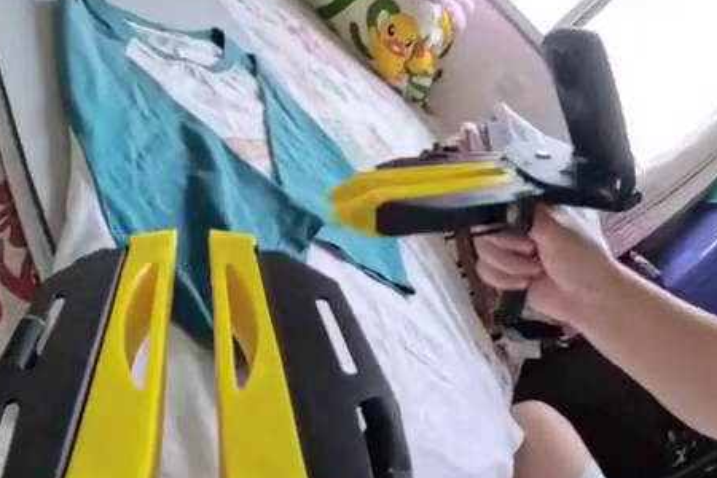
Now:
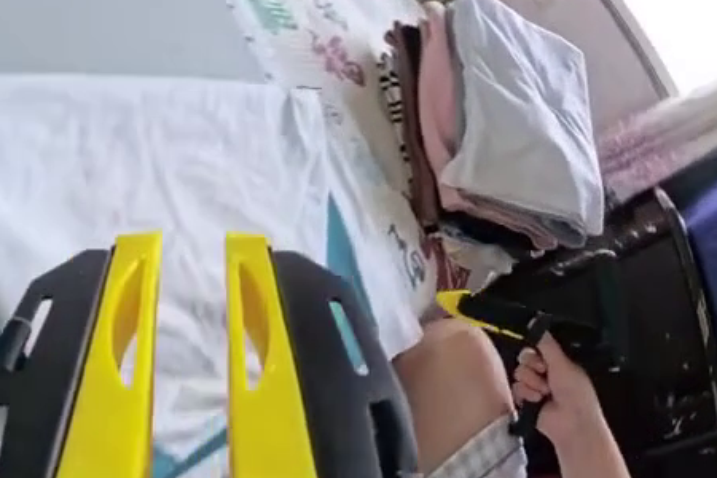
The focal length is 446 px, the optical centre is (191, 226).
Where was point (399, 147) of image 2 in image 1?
[456, 263]
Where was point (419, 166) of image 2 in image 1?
[479, 280]
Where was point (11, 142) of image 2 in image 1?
hidden
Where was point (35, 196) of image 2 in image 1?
hidden
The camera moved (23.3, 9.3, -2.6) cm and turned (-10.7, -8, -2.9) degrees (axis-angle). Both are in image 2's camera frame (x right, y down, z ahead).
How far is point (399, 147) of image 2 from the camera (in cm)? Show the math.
In image 1: (456, 263)
Lens distortion: too large to triangulate
Estimated depth ≈ 67.5 cm
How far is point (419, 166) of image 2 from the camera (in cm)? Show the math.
In image 1: (479, 280)
Lens distortion: too large to triangulate
Estimated depth ≈ 64.0 cm
